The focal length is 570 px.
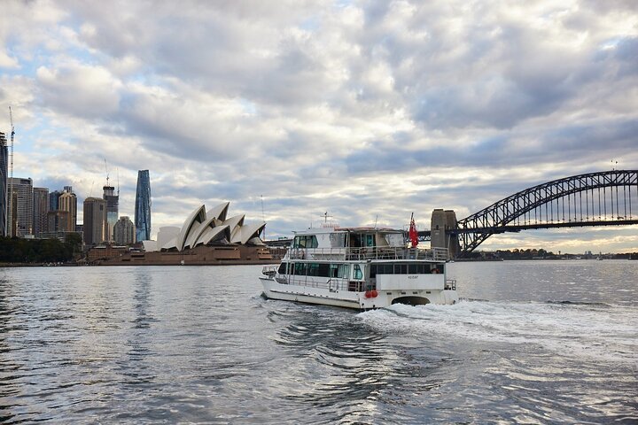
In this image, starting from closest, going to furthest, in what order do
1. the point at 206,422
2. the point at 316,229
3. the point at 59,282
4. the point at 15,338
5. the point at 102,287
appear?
the point at 206,422 → the point at 15,338 → the point at 316,229 → the point at 102,287 → the point at 59,282

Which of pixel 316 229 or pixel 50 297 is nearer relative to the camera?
pixel 316 229

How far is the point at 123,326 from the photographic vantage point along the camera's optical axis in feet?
96.0

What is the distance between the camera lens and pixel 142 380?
16.9m

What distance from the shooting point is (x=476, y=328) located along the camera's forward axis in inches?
982

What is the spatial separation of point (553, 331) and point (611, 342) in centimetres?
282

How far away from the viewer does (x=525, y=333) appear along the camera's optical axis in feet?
77.4

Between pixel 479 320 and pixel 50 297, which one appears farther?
pixel 50 297

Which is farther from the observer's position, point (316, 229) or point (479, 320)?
point (316, 229)

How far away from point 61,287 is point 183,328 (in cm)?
4681

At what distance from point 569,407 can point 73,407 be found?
39.5 ft

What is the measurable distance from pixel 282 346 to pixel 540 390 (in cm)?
1034

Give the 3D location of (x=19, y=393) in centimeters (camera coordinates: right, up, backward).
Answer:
(-814, -493, -1558)

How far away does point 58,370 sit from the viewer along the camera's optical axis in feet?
60.7

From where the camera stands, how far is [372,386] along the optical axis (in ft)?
51.9

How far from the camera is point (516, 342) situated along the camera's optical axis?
71.2 ft

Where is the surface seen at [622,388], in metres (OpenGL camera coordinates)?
(7.96, -4.61, -15.00)

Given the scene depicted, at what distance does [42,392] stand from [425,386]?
1053cm

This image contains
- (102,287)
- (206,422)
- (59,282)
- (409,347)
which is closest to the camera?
(206,422)

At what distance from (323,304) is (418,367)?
1933cm

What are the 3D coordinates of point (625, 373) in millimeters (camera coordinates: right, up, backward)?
(8873, -4661, -16578)

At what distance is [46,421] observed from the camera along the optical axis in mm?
13117

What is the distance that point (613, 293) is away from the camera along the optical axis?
5141 cm
